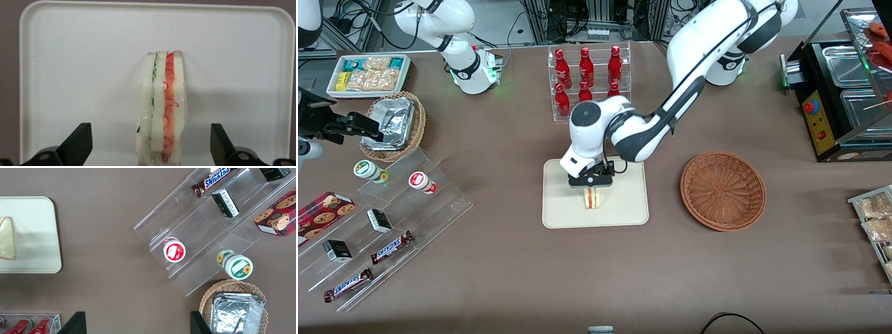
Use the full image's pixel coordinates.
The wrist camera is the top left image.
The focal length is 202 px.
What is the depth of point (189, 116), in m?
0.29
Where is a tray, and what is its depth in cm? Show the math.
Position in the image: (78, 69)
Edges: (20, 90), (291, 97)
Size in the image = sqrt((291 - 20)**2 + (97 - 90)**2) = 271 px
True size ~ 38.1 cm
Depth = focal length * true size / size in the image = 202 * 38.1 / 271 = 28.4 cm
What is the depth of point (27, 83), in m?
0.28
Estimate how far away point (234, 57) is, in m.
0.28
